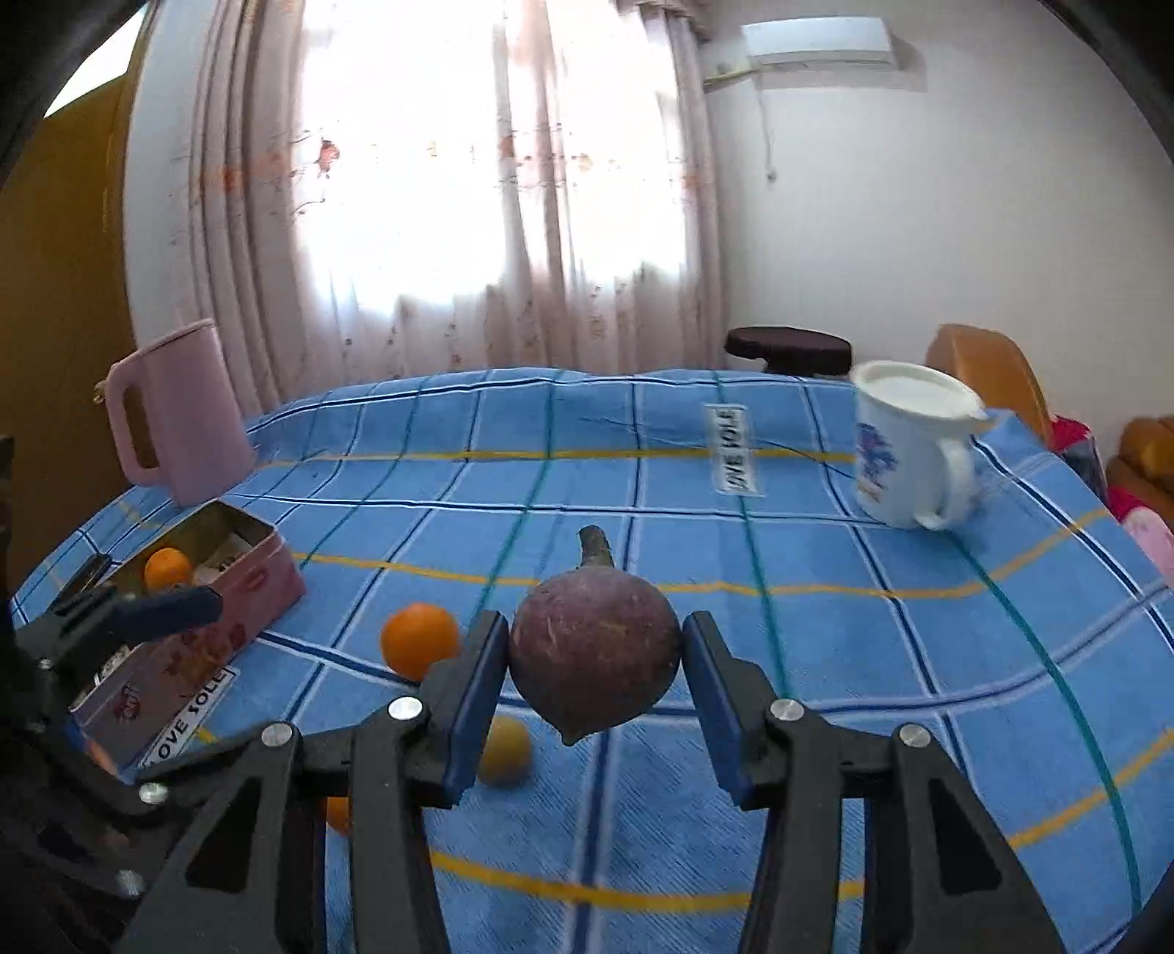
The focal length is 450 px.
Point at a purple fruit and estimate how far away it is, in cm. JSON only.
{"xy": [595, 650], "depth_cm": 10.3}
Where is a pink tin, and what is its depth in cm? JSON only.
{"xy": [221, 610], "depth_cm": 15.1}
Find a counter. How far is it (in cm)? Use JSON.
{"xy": [881, 646], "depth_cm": 18.1}
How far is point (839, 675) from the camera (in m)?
0.171
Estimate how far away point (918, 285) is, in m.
1.571
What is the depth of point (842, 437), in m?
0.335
